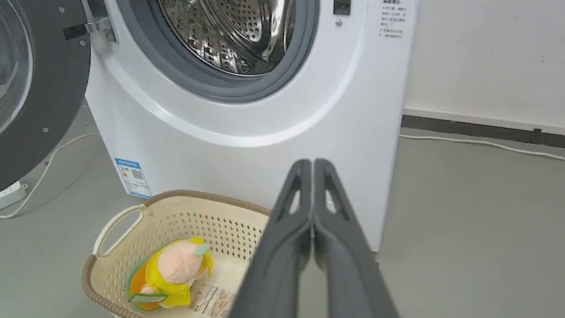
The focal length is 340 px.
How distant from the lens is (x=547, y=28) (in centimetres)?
77.5

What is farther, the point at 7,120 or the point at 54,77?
the point at 54,77

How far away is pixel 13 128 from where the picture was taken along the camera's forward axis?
0.513 metres

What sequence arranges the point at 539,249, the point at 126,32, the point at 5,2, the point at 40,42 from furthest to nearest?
the point at 539,249, the point at 126,32, the point at 40,42, the point at 5,2

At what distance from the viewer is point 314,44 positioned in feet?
1.569

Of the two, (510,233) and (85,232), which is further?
(85,232)

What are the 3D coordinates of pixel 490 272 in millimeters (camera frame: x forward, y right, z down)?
(639, 407, 222)

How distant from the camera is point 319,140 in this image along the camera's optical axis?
0.545m

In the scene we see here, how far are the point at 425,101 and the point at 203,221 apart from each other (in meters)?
0.735

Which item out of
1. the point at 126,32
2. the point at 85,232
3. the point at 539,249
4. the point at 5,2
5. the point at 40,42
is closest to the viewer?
the point at 5,2

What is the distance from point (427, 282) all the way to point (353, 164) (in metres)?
0.293

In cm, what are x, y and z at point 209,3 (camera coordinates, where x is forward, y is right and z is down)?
(79.0, -17.0, -36.3)

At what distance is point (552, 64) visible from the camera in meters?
0.814

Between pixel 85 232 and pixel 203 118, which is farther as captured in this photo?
pixel 85 232

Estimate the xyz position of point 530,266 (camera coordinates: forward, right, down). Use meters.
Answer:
(0.640, 0.494, 0.214)

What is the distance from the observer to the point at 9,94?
46.6cm

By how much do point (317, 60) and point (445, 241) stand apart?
0.491 metres

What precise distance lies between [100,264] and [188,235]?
6.99 inches

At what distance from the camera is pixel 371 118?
490 mm

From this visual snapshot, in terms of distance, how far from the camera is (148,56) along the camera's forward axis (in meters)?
0.600

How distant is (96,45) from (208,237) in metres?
0.411

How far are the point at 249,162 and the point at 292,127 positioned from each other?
0.384 feet

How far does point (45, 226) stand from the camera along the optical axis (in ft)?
2.716
